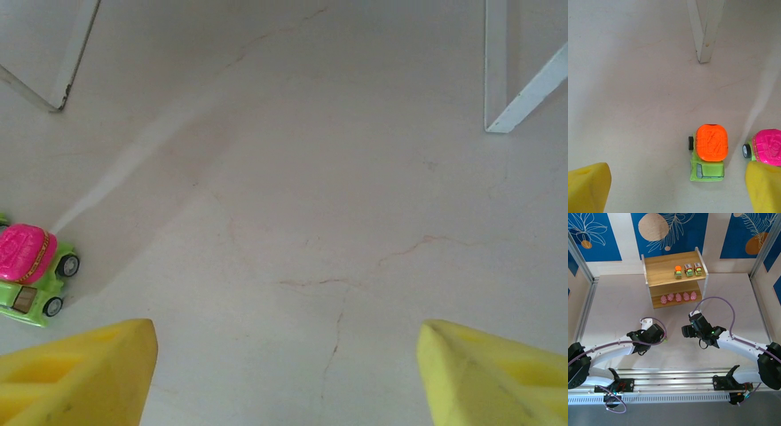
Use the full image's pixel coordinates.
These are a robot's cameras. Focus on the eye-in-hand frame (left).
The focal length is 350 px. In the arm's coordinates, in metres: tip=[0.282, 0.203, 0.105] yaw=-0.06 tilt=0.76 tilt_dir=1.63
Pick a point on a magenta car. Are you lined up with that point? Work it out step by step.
Magenta car: pixel (31, 270)
Spot straight below the gripper: (304, 327)
Gap right in the picture ≈ -0.138 m
Gap up in the picture ≈ 0.026 m
Picture right, in the arm's axes = (cos(yaw), sin(yaw)) = (cos(-0.06), sin(-0.06)) = (0.998, -0.060)
Picture up, in the arm's axes = (-sin(yaw), cos(yaw)) = (0.060, 0.998)
Move = gap right × picture right + gap up × picture up = -0.138 × (0.998, -0.060) + 0.026 × (0.060, 0.998) = (-0.136, 0.034) m
New position = tip + move = (0.282, 0.203) + (-0.136, 0.034) = (0.146, 0.237) m
Distance to move = √((-0.136)² + 0.034²) = 0.140 m
Lined up (within 0.02 m)? 0.140 ≥ 0.02, so no
